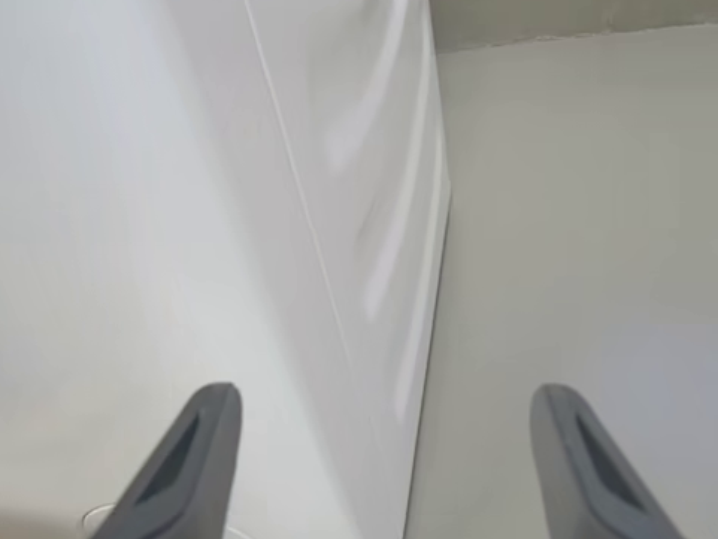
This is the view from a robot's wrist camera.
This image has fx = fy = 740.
the white washing machine at 78,123–the spot at 456,360 distance	393 millimeters.
distance between the spot at 581,493 and the spot at 78,206	185 millimeters.
the spot at 694,438 camera distance	463 millimeters.
the white washing machine at 78,123 depth	203 millimeters.
range to the spot at 669,350	519 millimeters.
the spot at 78,206 z distance from camera	225 millimeters.
